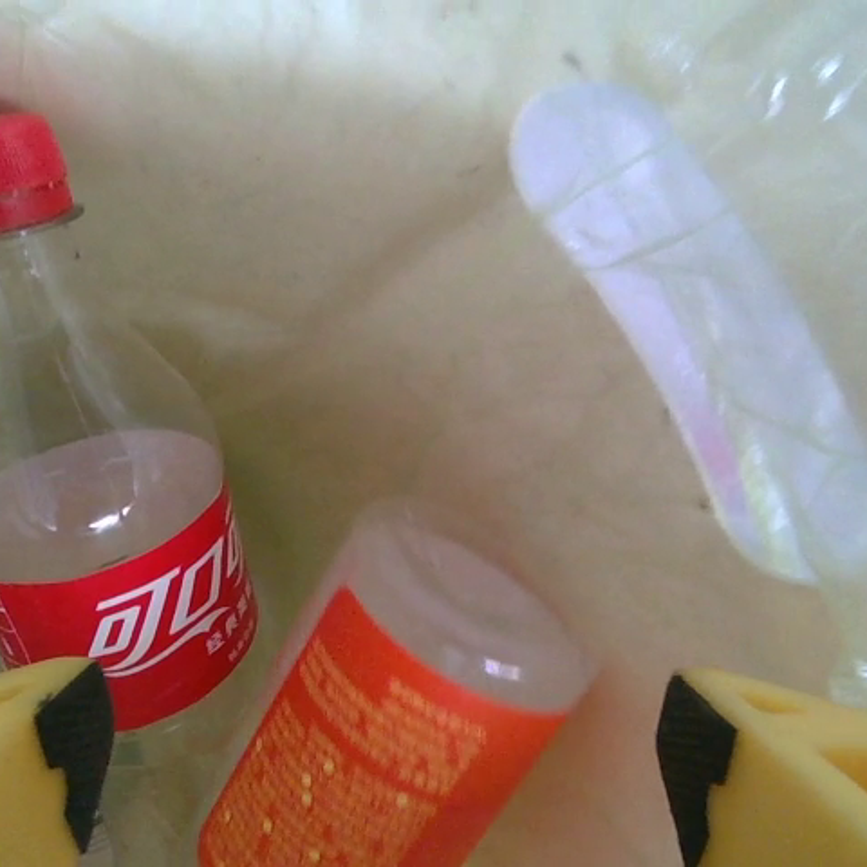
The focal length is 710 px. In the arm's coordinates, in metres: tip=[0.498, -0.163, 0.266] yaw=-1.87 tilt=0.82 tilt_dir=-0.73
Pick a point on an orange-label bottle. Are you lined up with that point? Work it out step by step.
Orange-label bottle: at (374, 766)
Spot straight below the gripper: (234, 670)
Error right in the image ~ 0.018 m
Error up in the image ~ -0.015 m
Image right, in the arm's axes = (cos(yaw), sin(yaw)) = (cos(-1.87), sin(-1.87)) = (-0.295, -0.956)
Image up, in the arm's axes = (-sin(yaw), cos(yaw)) = (0.956, -0.295)
Move = error right * image right + error up * image up = 0.018 * (-0.295, -0.956) + (-0.015) * (0.956, -0.295) = (-0.020, -0.013) m
Goal = tip + move = (0.498, -0.163) + (-0.020, -0.013) = (0.478, -0.176) m
Length of the move = sqrt((-0.020)**2 + (-0.013)**2) = 0.024 m
Lined up (within 0.02 m)? 0.024 >= 0.02, so no
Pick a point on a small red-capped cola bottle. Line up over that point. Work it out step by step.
Small red-capped cola bottle: at (76, 486)
Spot straight below the gripper: (234, 670)
Error right in the image ~ -0.040 m
Error up in the image ~ 0.038 m
Image right, in the arm's axes = (cos(yaw), sin(yaw)) = (cos(-1.87), sin(-1.87)) = (-0.295, -0.956)
Image up, in the arm's axes = (-sin(yaw), cos(yaw)) = (0.956, -0.295)
Move = error right * image right + error up * image up = -0.040 * (-0.295, -0.956) + 0.038 * (0.956, -0.295) = (0.048, 0.027) m
Goal = tip + move = (0.498, -0.163) + (0.048, 0.027) = (0.546, -0.136) m
Length of the move = sqrt(0.048**2 + 0.027**2) = 0.055 m
Lined up already (within 0.02 m)? 0.055 >= 0.02, so no
